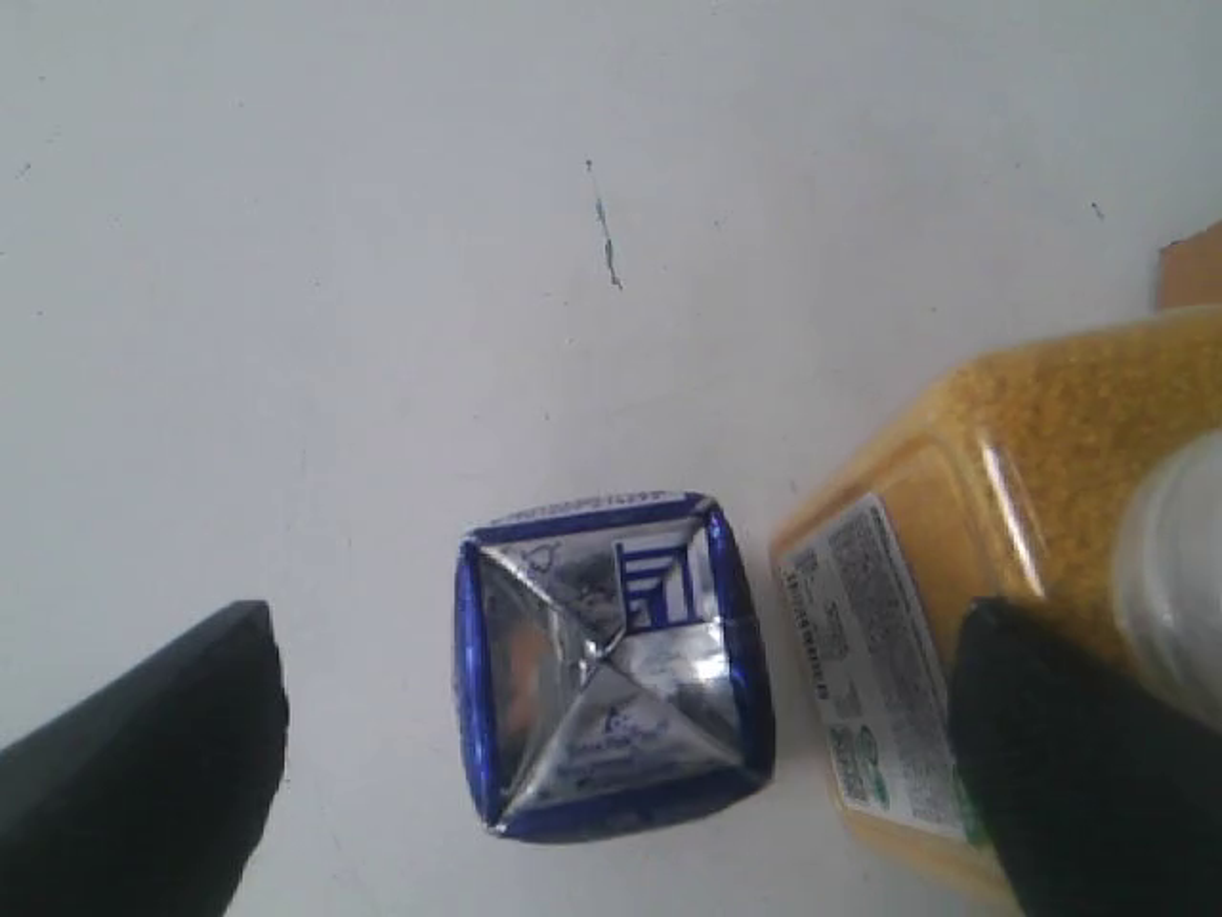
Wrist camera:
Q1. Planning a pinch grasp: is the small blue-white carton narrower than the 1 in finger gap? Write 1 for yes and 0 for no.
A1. 0

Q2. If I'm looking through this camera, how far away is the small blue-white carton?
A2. 5.8 in.

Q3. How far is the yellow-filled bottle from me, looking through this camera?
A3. 5.0 in.

